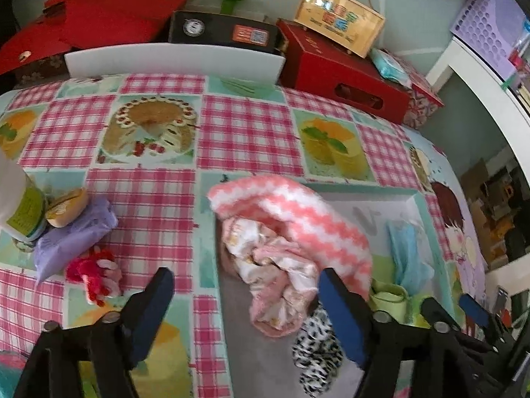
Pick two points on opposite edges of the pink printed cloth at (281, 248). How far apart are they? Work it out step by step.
True span ≈ 9.7 cm
Edge pixels: (232, 266), (351, 223)
Apparent span = √((351 - 232)² + (266 - 223)²) = 127 px
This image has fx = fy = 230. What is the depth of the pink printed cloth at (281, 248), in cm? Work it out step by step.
Depth = focal length · true span / apparent span = 230 · 9.7 / 127 = 17.6 cm
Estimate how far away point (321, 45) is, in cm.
40.5
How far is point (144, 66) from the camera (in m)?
0.31
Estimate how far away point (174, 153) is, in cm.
23.7
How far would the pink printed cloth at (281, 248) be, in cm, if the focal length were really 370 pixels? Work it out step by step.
Depth = focal length · true span / apparent span = 370 · 9.7 / 127 = 28.3 cm
